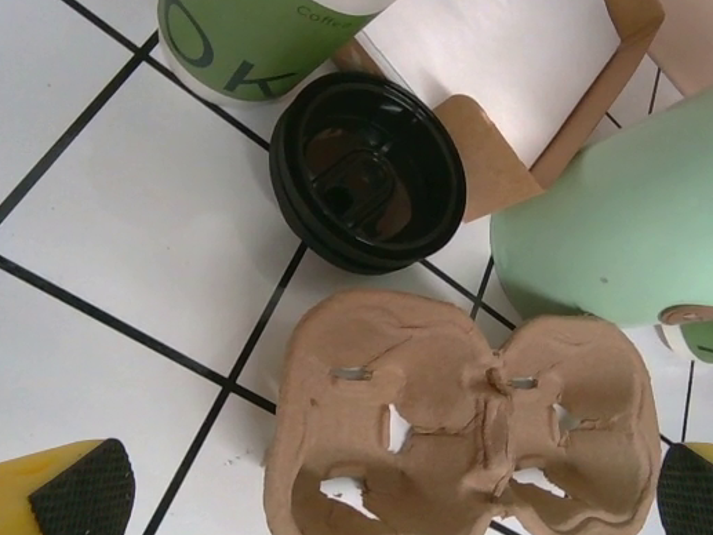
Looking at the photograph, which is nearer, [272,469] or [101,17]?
[272,469]

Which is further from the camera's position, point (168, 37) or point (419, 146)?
point (419, 146)

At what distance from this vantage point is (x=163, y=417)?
0.205m

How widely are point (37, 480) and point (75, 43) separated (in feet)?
0.637

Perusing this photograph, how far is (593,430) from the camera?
0.284 metres

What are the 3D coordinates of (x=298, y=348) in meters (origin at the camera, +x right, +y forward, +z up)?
(-0.019, 0.186, -0.027)

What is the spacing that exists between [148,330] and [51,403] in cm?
3.9

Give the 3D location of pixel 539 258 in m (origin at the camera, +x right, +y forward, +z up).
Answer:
(0.096, 0.279, 0.005)

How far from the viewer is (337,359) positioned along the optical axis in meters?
0.227

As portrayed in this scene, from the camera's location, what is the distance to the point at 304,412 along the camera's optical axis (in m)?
0.184

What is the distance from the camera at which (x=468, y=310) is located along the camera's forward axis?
0.290 metres

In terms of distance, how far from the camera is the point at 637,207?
0.231 meters

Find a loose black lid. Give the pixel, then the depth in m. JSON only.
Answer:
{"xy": [367, 173], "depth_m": 0.249}

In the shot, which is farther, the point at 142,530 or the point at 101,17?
the point at 101,17

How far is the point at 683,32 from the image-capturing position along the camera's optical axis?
0.454 m

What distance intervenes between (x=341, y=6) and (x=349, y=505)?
179 millimetres

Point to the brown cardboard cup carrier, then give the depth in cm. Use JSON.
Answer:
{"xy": [459, 439], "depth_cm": 23.7}

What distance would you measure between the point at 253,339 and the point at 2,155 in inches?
4.40

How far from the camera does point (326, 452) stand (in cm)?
22.9
